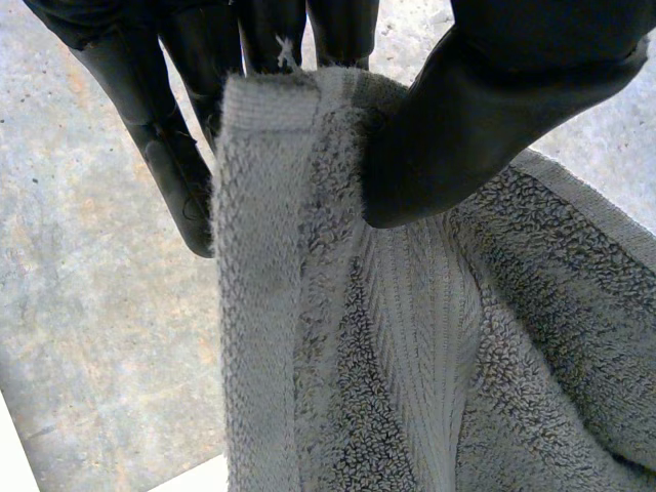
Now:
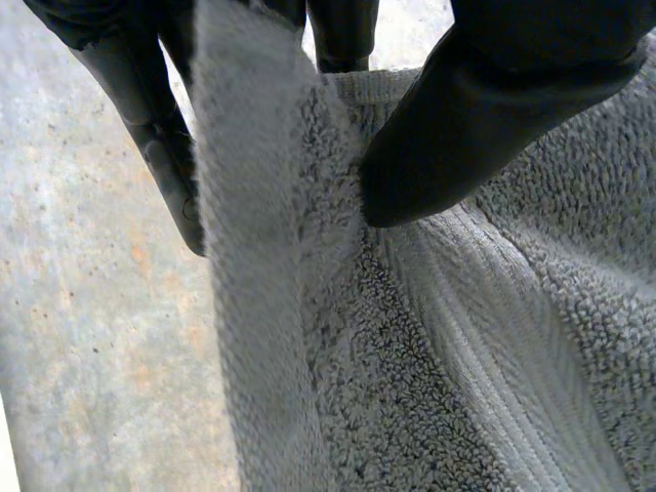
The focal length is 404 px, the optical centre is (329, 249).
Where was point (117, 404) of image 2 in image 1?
[63, 234]
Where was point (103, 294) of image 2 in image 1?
[38, 123]
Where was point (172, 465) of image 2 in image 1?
[124, 294]
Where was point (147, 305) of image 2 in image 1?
[89, 138]
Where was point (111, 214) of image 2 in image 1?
[39, 36]
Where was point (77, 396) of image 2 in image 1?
[19, 224]
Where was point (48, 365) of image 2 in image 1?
out of view
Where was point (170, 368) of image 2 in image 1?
[118, 202]
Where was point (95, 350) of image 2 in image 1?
[35, 180]
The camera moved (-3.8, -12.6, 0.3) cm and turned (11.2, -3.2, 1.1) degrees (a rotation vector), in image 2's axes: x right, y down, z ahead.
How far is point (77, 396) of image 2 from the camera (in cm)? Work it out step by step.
Same point in image 1: (19, 224)
Lens distortion: small
With the camera's turn undone = (19, 224) rotated by (-11.2, 3.2, -1.1) degrees = (51, 308)
Parallax in y = 308 - 396 = -88 px
Pixels from centre = 308 - 249 = 59 px
Depth = (focal length * move down - pixels from centre * move ahead) / parallax = (404 * (-12.6) - 59 * 0.3) / (-88) = (-5090.4 - 17.7) / (-88) = -5108.1 / (-88) = 58.0 cm
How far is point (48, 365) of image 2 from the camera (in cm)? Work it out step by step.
Same point in image 1: out of view, so can't triangulate
Depth ~ 57.4 cm
